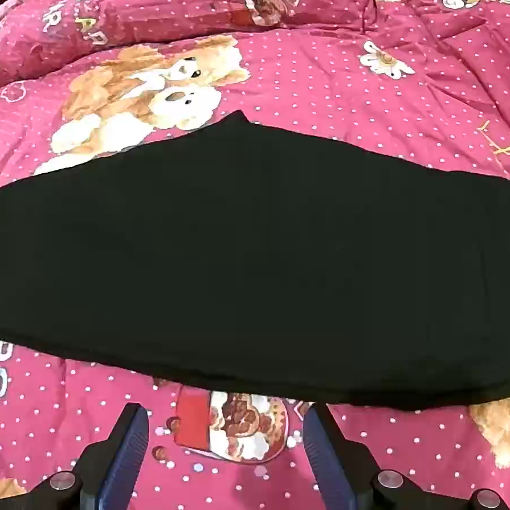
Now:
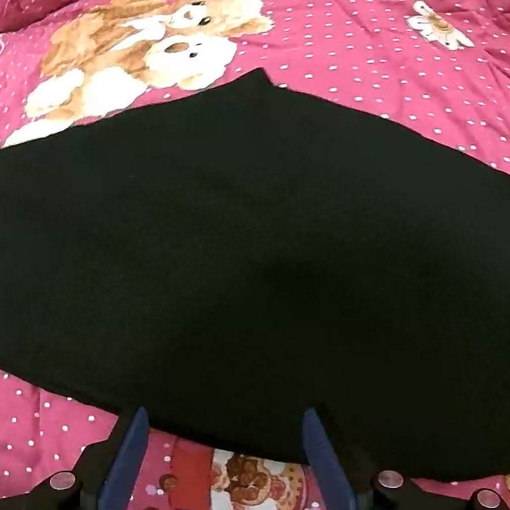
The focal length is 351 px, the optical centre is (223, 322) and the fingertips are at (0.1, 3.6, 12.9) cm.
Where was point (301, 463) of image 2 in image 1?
[283, 398]
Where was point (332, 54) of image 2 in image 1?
[295, 95]
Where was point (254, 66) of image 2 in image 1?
[234, 109]
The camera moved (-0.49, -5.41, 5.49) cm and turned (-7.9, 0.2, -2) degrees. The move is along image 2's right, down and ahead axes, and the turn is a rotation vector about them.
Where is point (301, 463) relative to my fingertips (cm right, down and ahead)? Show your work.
Same point in image 1: (283, 398)
Lens distortion: large, but it has little effect on this depth
Without the rotation = (283, 398) rotated by (7.9, -0.2, 2) degrees = (279, 350)
Shift in y = 350 - 463 = -113 px
Pixels from centre = 350 - 322 = 28 px
Depth = (focal length · move down - pixels from centre · move ahead) / shift = (351 · (-5.41) - 28 · 5.49) / (-113) = (-1898.91 - 153.72) / (-113) = -2052.63 / (-113) = 18.2 cm
Right of the camera ≈ 4.4 cm
Down from the camera ≈ 7.9 cm
From the fingertips = (right, down, depth) - fingertips = (4.4, 7.9, 18.2) - (0.1, 3.6, 12.9) = (4.3, 4.3, 5.3) cm
If I closed now, would that point be between the fingertips? no
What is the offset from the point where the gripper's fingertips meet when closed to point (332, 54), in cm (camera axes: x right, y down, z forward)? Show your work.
Same point in image 1: (295, 95)
Lens distortion: too large to triangulate
Estimated depth ≈ 20.1 cm
Right of the camera ≈ 8.3 cm
Down from the camera ≈ -20.5 cm
From the fingertips = (right, down, depth) - fingertips = (8.3, -20.5, 20.1) - (0.1, 3.6, 12.9) = (8.2, -24.1, 7.2) cm
If I closed now, would that point be between the fingertips? no
